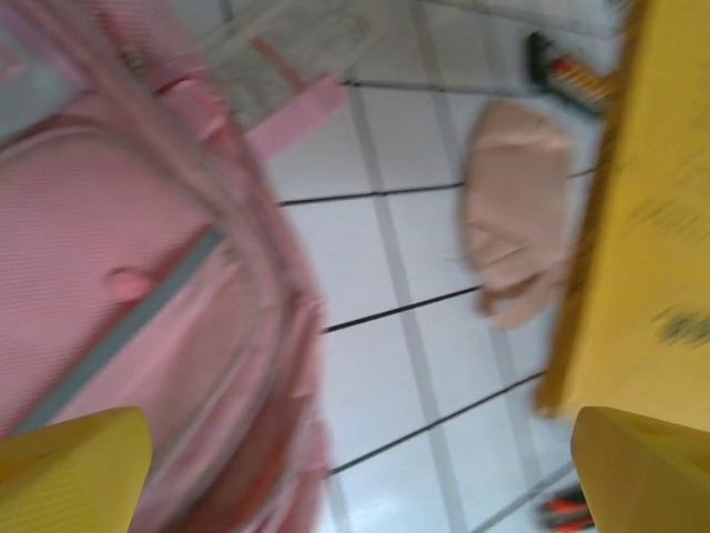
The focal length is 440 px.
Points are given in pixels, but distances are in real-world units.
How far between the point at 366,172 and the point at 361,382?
17.2 centimetres

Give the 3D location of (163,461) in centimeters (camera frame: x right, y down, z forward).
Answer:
(-8.9, 9.1, 20.5)

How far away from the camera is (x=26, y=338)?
18.8 centimetres

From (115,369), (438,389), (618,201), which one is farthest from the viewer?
(438,389)

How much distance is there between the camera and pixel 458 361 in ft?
1.29

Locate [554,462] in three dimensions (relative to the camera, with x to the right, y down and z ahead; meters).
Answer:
(0.201, 0.193, 0.435)

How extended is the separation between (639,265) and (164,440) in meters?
0.21

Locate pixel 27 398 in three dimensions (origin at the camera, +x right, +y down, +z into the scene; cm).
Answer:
(-13.9, 5.5, 18.5)

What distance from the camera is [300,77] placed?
349mm

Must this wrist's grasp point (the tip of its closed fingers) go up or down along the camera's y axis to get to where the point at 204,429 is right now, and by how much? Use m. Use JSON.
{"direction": "down", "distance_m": 0.046}

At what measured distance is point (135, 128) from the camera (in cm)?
22.9

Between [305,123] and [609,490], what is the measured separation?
31.9 centimetres

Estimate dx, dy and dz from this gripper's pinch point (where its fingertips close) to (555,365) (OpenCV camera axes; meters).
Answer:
(0.065, -0.002, 0.049)

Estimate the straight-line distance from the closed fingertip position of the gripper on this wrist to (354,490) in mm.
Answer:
263

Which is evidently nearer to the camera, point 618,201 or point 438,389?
point 618,201

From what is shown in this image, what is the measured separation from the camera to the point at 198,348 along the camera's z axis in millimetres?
219

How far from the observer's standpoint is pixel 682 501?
6.6 centimetres

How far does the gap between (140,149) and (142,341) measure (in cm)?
9.7

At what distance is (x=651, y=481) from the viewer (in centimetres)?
7.2

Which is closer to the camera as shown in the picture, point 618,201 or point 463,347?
point 618,201

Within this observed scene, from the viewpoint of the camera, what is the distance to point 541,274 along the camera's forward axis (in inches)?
16.41

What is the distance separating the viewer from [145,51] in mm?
254

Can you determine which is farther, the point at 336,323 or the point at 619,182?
the point at 336,323

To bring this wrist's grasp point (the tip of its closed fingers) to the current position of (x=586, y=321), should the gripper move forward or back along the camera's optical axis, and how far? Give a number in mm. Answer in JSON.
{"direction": "forward", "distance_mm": 45}

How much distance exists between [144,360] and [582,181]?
527 mm

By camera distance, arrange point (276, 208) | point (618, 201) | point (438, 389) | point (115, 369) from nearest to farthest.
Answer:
1. point (618, 201)
2. point (115, 369)
3. point (276, 208)
4. point (438, 389)

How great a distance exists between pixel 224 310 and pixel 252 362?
0.03 m
